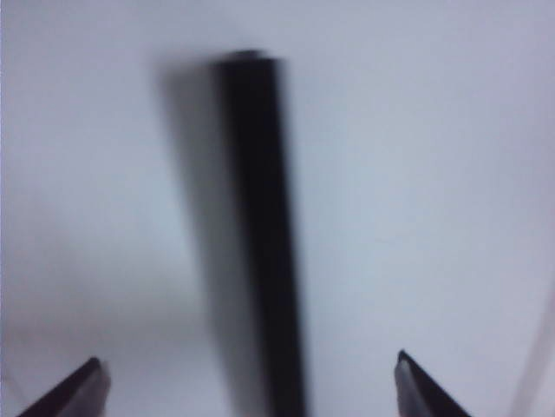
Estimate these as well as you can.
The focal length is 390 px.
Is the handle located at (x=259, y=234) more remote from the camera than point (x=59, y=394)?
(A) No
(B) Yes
B
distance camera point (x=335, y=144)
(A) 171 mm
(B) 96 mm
B
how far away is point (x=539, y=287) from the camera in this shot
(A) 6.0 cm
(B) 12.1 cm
B
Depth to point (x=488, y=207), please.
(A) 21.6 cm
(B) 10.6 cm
B
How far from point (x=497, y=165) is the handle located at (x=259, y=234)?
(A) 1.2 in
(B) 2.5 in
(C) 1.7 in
B
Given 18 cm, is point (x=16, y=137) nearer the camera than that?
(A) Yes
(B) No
A
